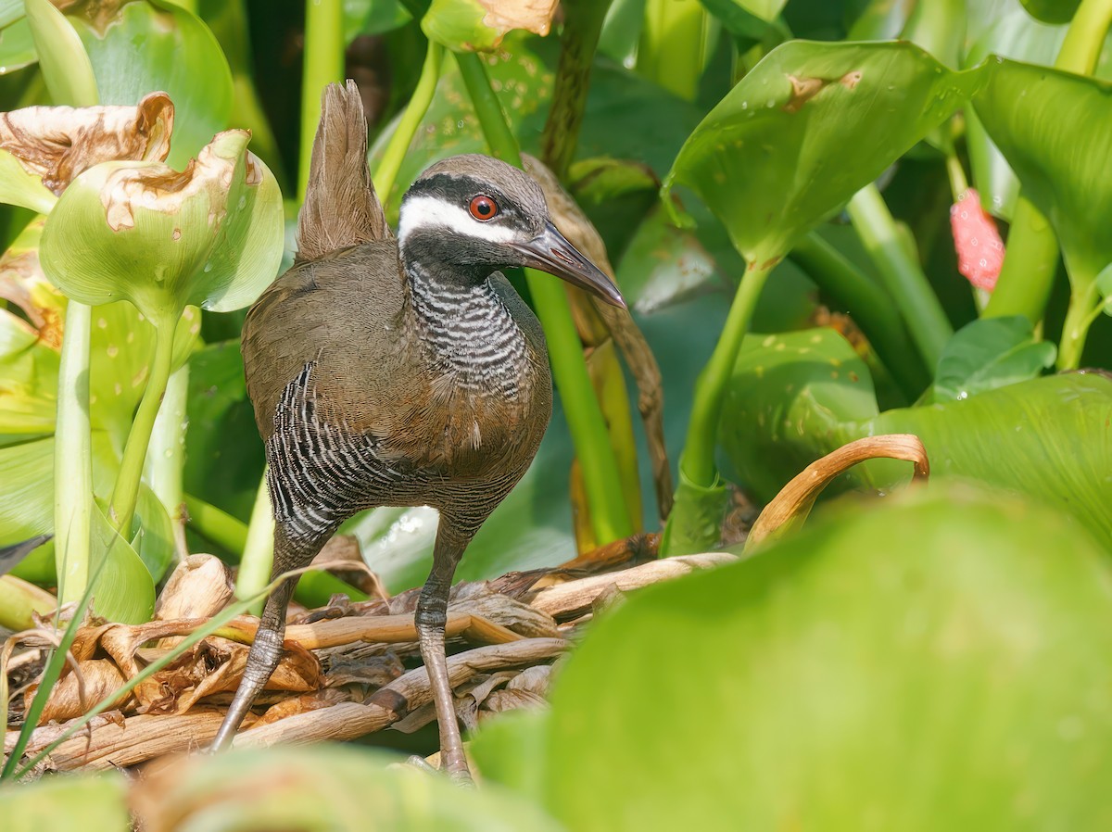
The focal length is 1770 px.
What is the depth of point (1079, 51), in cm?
64.5
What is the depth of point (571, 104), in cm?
71.5
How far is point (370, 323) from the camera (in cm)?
57.0
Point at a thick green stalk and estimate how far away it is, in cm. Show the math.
Location: (560, 337)
Edge pixels: (473, 54), (619, 534)
Apparent size = √((619 − 473)² + (534 − 54)²) = 502 px
Physical size ≈ 19.5 cm
Distance from the camera = focal length × physical size / apparent size = 1770 × 19.5 / 502 = 68.8 cm
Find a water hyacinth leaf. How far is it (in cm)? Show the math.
Location: (811, 134)
Edge pixels: (663, 193), (973, 72)
Apparent size = √((973 − 663)² + (193 − 72)²) = 333 px
Physical size ≈ 11.0 cm
Distance from the camera = focal length × physical size / apparent size = 1770 × 11.0 / 333 = 58.5 cm
